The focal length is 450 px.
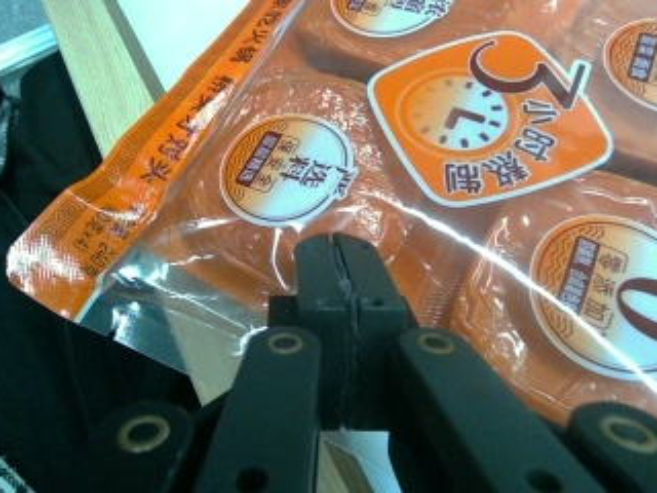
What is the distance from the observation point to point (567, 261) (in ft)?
0.33

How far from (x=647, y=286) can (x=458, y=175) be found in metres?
0.04

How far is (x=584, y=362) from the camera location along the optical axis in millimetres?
94

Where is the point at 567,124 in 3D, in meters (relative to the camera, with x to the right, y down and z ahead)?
(0.058, -0.030, 0.114)

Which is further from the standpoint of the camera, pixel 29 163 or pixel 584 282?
pixel 29 163

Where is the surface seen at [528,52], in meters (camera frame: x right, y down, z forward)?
(0.053, -0.052, 0.123)

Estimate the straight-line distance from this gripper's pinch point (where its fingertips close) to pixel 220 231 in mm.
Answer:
30

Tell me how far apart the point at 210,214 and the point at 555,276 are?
3.30 inches

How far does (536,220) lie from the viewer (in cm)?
10.5

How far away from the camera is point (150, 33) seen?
16.9 cm

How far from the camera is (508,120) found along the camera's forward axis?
114 mm

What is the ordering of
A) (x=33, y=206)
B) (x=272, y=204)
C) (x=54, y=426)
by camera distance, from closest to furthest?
(x=272, y=204)
(x=54, y=426)
(x=33, y=206)

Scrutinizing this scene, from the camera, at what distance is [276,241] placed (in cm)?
9.8

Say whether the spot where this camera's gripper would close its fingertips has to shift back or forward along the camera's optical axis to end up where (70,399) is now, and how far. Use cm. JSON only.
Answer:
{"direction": "forward", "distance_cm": 6.0}

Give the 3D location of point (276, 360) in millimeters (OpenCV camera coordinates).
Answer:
(-8, 17, 65)

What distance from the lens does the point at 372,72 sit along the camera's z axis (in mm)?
127

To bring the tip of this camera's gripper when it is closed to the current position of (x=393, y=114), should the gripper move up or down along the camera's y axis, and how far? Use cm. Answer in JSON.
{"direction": "up", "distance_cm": 4.1}

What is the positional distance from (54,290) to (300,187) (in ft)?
0.24

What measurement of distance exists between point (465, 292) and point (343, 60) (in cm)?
7.4

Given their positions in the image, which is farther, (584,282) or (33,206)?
(33,206)

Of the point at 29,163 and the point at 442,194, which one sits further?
the point at 29,163

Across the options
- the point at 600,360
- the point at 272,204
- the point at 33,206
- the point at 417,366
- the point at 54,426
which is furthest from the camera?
the point at 33,206

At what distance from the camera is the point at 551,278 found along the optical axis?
0.10 metres

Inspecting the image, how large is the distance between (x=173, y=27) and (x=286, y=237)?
0.12 m

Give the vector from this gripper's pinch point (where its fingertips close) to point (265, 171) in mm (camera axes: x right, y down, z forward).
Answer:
(-17, -27, 7)

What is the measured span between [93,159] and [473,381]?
28.3 cm

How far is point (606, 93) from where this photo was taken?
118 millimetres
